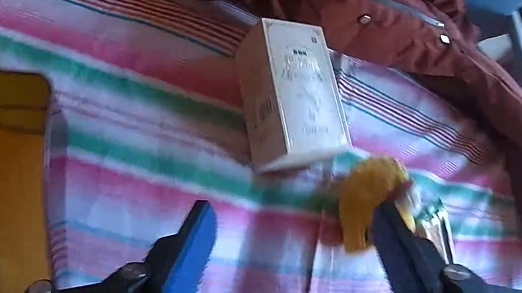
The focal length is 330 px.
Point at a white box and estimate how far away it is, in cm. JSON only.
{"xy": [293, 112], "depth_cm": 20.3}
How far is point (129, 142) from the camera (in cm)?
19.3
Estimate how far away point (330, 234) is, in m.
0.238
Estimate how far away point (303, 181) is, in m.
0.247
